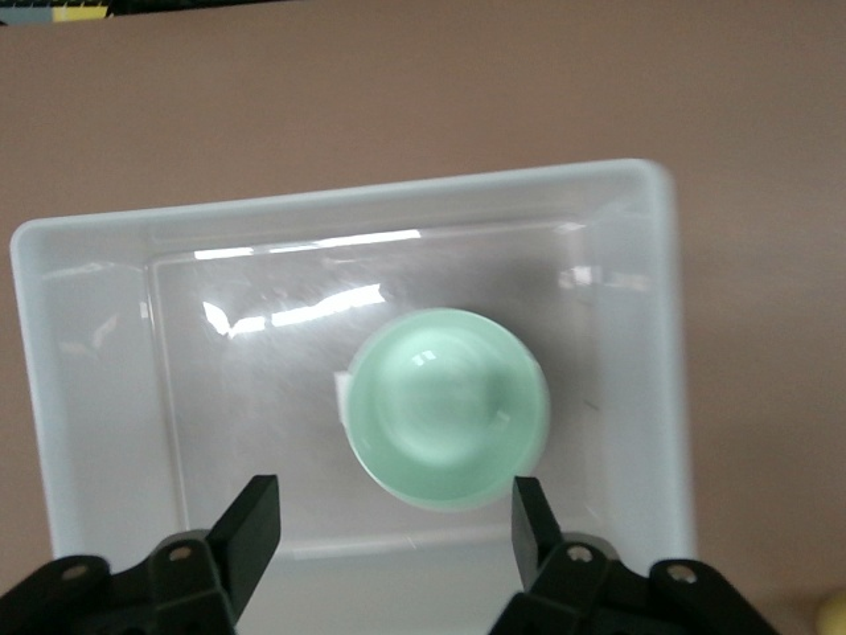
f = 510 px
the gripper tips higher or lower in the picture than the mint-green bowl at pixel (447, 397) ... lower
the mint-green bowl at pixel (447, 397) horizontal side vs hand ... right
